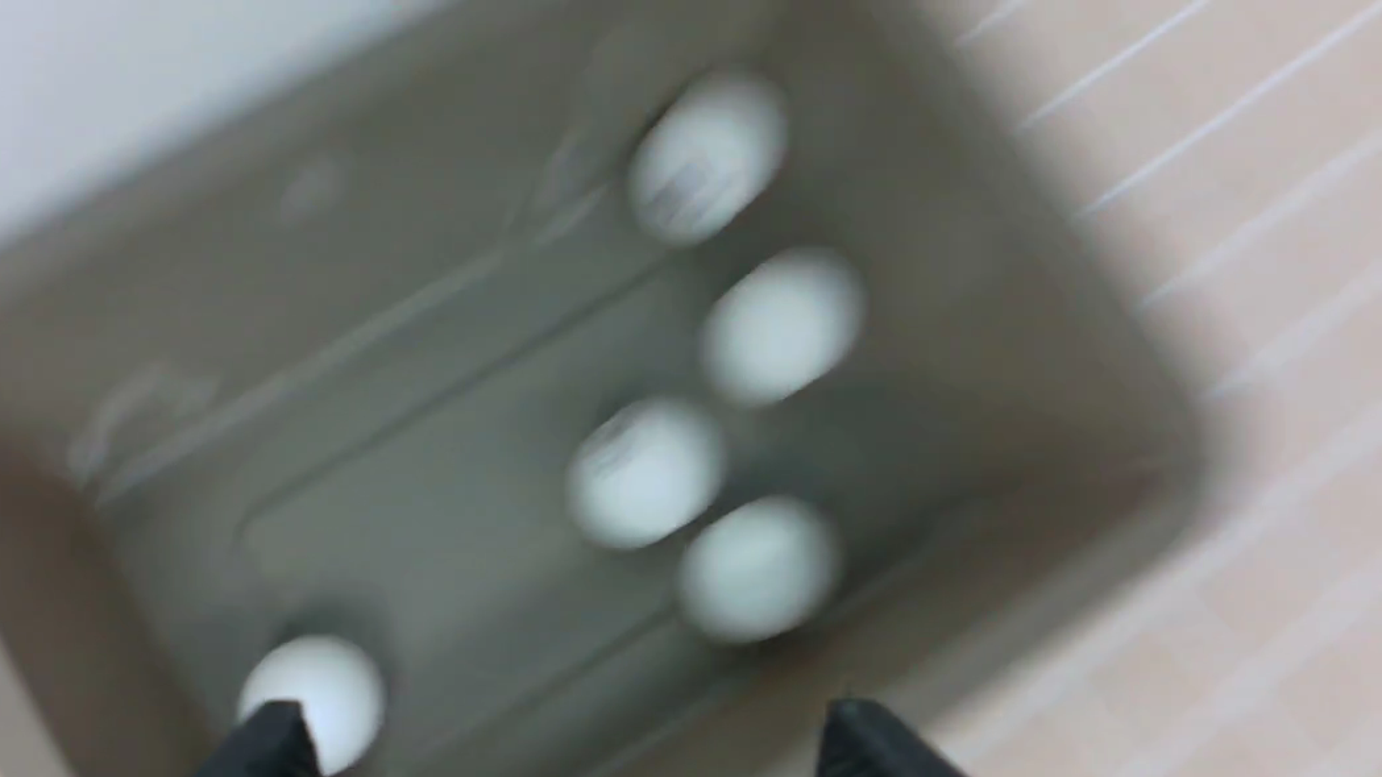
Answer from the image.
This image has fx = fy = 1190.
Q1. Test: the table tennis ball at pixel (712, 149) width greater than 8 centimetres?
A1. no

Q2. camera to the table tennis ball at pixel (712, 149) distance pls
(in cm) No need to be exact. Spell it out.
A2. thirty-nine centimetres

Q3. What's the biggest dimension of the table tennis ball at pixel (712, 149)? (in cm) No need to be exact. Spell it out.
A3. six centimetres

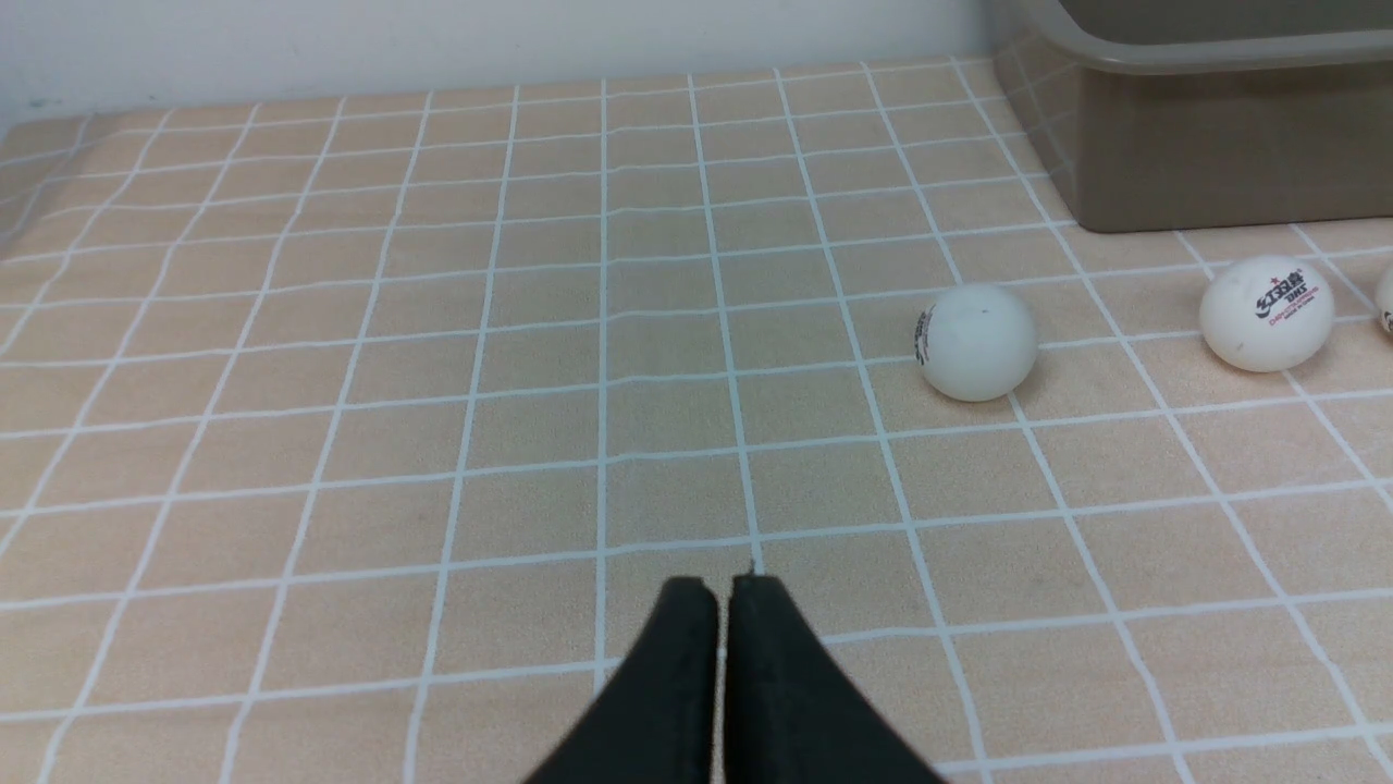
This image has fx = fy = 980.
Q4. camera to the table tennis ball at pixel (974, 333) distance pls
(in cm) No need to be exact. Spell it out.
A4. thirty-two centimetres

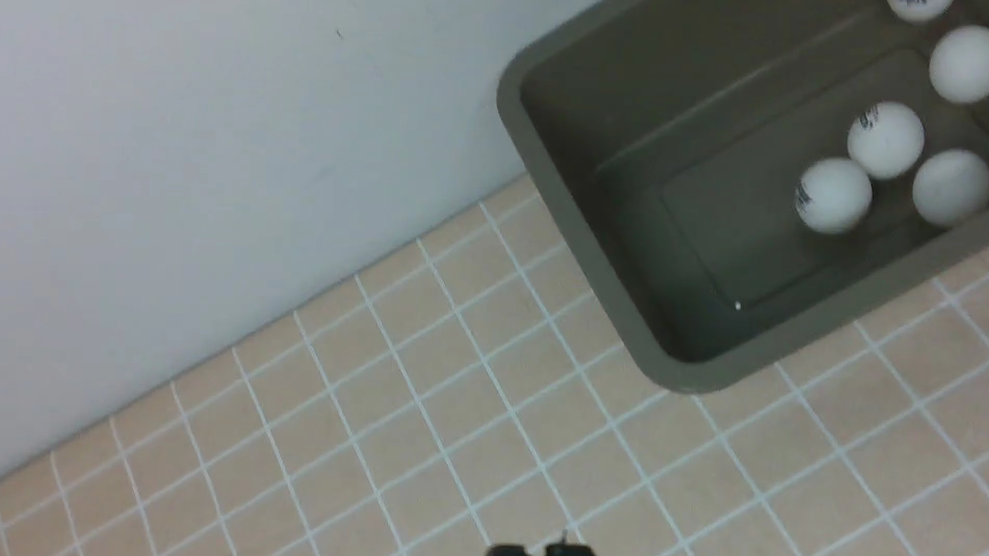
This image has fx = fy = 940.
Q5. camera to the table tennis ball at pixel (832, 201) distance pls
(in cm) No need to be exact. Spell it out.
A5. fifty-one centimetres

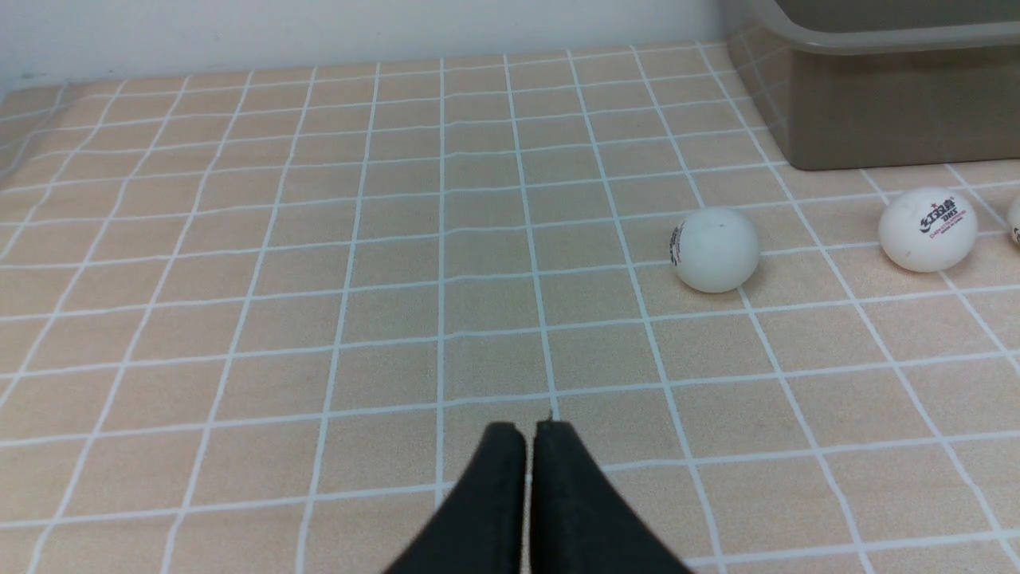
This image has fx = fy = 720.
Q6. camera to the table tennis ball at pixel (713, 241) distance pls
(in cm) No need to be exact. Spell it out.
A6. thirty-two centimetres

